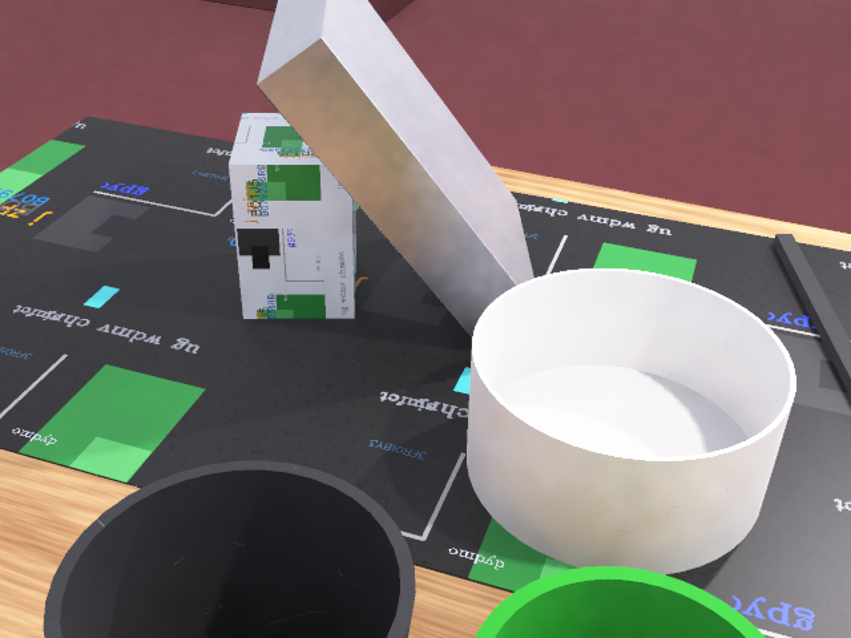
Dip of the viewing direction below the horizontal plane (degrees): 35
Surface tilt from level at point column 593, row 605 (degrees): 88
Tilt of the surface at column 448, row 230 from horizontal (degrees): 90
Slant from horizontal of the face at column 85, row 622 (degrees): 84
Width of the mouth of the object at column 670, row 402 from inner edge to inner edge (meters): 0.108
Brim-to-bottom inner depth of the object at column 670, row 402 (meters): 0.046
